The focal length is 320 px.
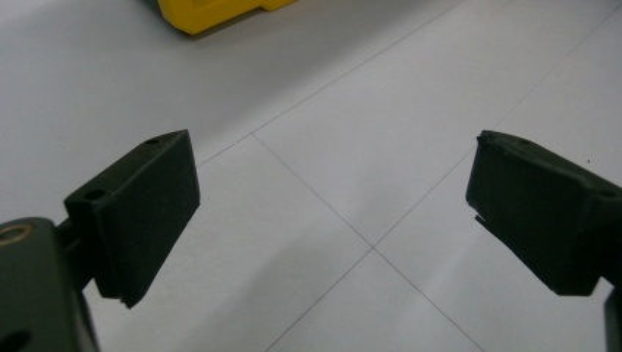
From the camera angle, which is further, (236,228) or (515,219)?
(236,228)

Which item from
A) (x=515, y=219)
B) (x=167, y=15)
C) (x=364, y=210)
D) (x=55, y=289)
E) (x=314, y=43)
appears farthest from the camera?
(x=314, y=43)

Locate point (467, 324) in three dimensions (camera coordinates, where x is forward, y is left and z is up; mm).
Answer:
(127, -63, -60)

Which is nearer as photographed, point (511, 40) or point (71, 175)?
point (71, 175)

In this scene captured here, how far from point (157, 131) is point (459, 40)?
0.22 meters

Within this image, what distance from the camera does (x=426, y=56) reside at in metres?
0.23

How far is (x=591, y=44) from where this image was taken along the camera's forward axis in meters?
0.24

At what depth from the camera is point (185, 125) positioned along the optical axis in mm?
185

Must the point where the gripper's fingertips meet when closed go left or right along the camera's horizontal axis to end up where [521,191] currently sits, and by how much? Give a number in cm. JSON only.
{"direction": "right", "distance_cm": 4.4}

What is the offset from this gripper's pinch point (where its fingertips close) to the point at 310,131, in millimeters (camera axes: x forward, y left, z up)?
(76, 5, 21)

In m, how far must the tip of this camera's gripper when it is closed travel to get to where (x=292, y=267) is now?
0.06

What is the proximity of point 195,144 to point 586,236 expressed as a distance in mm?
168

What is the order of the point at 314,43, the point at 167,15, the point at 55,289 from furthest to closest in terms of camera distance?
the point at 314,43 > the point at 167,15 > the point at 55,289

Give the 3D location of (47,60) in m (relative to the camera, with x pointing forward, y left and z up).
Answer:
(0.215, 0.180, 0.079)

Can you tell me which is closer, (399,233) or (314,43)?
(399,233)

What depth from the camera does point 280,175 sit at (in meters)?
0.17

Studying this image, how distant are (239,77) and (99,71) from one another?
9.5 centimetres

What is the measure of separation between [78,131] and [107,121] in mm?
16

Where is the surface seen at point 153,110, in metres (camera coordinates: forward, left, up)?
(0.191, 0.095, 0.040)

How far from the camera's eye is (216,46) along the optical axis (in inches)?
8.95

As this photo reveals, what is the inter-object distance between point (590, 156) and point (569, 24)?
0.14 meters

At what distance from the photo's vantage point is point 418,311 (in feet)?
0.43

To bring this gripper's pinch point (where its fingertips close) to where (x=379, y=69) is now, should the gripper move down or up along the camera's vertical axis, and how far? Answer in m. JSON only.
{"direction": "up", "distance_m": 0.068}

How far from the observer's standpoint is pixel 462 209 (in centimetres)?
15.7

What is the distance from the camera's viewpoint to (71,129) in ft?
0.59

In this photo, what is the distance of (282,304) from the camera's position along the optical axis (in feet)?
0.43

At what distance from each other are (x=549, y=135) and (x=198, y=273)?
0.21 meters
